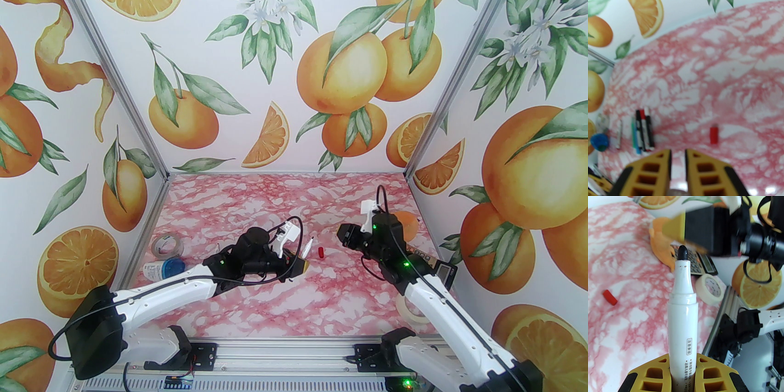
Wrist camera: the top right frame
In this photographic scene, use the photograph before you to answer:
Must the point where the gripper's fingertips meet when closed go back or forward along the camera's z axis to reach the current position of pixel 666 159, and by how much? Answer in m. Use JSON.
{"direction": "back", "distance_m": 0.020}

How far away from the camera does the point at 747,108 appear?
0.26 m

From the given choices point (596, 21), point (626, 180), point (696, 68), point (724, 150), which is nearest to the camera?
point (626, 180)

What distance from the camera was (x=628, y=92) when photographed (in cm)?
52.3

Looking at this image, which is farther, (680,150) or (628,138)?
(628,138)

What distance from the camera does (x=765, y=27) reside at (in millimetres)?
271

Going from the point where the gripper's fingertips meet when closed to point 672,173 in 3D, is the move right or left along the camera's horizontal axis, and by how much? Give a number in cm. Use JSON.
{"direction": "left", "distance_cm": 3.1}

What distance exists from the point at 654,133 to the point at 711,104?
0.631ft

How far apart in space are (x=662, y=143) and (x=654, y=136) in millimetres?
37

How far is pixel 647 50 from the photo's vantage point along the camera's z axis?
55.3cm

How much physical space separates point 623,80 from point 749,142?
1.968ft

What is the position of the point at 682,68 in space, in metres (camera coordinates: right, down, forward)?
(-0.011, -0.091, 0.394)

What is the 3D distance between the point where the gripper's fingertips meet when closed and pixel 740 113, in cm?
21.0

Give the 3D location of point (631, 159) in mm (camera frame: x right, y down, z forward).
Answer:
(-192, 225, 393)

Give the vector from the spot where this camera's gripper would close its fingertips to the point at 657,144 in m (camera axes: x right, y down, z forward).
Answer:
(-0.080, 0.093, 0.263)

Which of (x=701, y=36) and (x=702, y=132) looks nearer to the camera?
(x=702, y=132)

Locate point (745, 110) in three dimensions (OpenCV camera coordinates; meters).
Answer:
(0.130, 0.030, 0.257)

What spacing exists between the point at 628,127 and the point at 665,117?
0.19 meters

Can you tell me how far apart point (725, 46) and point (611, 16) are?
1.704 ft

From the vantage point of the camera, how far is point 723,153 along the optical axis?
0.831ft

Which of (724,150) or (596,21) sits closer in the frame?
(724,150)

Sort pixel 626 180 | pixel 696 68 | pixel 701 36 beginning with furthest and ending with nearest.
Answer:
1. pixel 701 36
2. pixel 696 68
3. pixel 626 180

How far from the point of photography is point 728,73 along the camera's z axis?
30.5cm

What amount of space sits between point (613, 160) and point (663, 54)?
51.5 centimetres

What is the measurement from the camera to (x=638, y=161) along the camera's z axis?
0.07 m

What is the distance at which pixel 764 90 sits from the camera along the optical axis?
244 millimetres

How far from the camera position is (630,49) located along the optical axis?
66.6 cm
